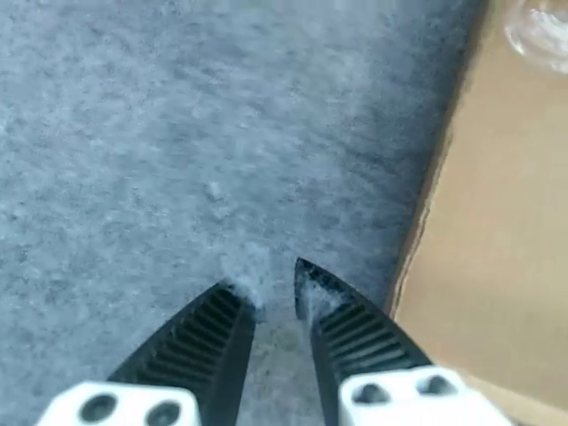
Q: If you measured from the camera, would the spot at pixel (452,283) or the spot at pixel (392,414) be closer?
A: The spot at pixel (392,414) is closer to the camera.
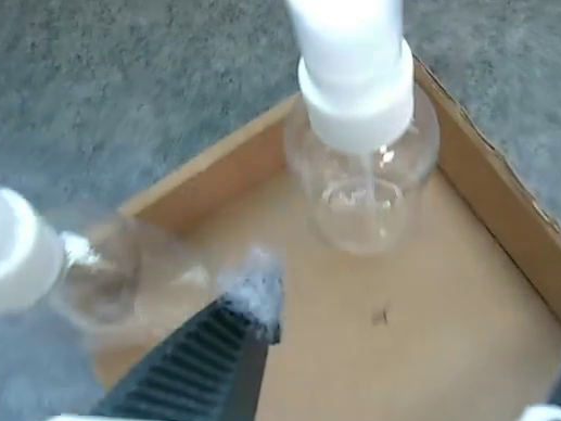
Q: If you measured from the camera, would the spot at pixel (112,51) or the spot at pixel (339,110) be closer?
A: The spot at pixel (339,110) is closer to the camera.
